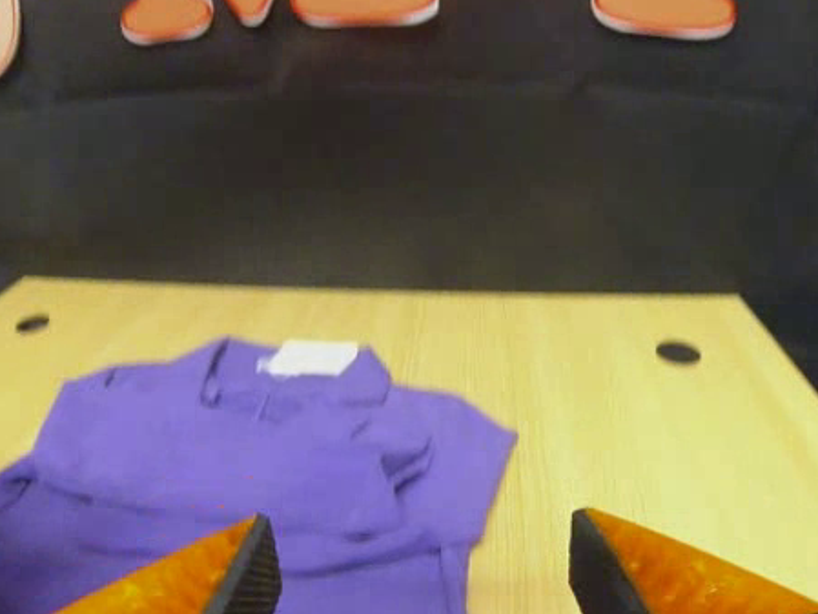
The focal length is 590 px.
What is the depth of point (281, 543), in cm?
34.8
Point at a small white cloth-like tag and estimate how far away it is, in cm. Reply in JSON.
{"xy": [305, 358], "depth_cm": 61.5}
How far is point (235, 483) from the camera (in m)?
0.40
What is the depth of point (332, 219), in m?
0.71
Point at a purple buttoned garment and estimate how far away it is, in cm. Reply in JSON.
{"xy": [201, 440], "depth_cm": 46.0}
